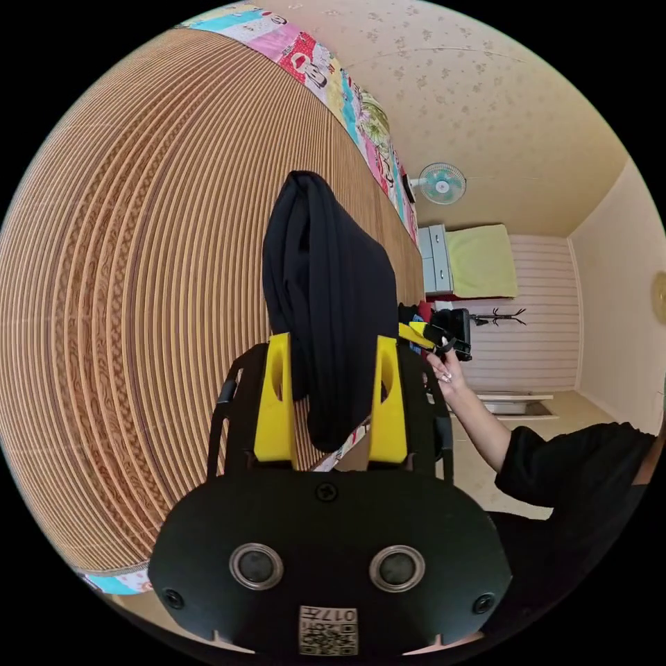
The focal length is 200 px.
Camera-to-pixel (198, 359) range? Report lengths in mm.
147 millimetres
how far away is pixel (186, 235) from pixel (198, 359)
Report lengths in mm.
112 millimetres
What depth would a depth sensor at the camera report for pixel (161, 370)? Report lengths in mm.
118 millimetres
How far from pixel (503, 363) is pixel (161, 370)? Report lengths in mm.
3478 millimetres
